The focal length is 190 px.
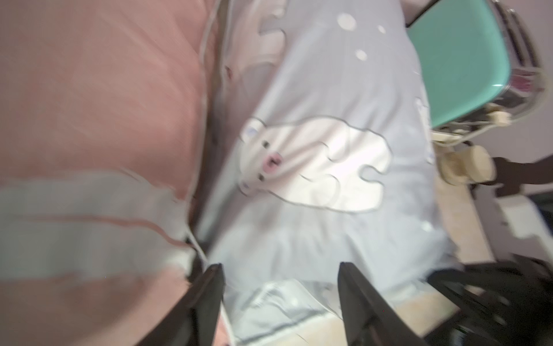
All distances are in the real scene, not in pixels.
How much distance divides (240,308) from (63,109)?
0.259 metres

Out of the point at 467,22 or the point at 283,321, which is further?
the point at 467,22

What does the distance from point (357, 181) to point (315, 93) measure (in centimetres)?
8.6

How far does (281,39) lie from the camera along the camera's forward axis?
19.6 cm

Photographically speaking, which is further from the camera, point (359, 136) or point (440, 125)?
point (440, 125)

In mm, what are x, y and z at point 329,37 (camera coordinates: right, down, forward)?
(54, -125, 195)

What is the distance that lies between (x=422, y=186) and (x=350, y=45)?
6.27 inches

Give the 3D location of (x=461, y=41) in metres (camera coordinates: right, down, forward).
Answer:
(0.384, -0.248, 0.399)

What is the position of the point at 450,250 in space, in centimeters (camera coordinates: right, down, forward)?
(20.8, 9.0, 23.0)

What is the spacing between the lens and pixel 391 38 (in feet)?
0.733

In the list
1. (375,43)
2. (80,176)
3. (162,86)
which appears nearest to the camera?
(80,176)

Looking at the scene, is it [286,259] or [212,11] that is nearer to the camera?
[286,259]

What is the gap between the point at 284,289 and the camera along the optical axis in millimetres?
272

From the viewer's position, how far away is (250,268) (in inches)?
6.96

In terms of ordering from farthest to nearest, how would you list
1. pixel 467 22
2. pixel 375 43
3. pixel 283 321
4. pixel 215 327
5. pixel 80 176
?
pixel 467 22, pixel 283 321, pixel 375 43, pixel 80 176, pixel 215 327

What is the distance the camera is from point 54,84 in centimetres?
11.7

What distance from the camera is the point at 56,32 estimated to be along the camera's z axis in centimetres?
12.5

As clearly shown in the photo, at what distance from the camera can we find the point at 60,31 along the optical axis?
4.97 inches

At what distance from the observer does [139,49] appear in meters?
0.157

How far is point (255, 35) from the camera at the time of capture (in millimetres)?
215

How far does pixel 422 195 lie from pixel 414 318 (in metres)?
0.291

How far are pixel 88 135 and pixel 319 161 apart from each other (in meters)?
0.166

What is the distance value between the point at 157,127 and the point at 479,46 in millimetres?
569
